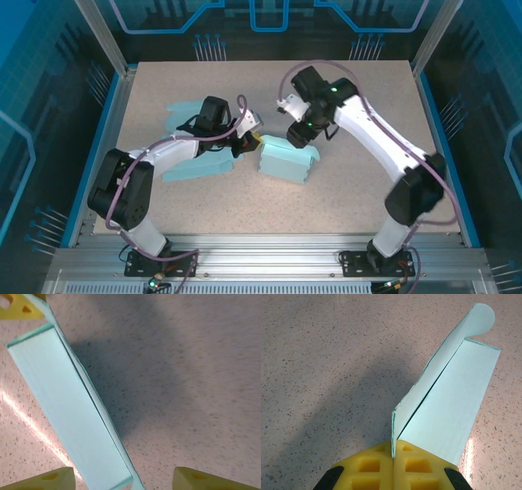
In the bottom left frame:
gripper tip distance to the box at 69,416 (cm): 9
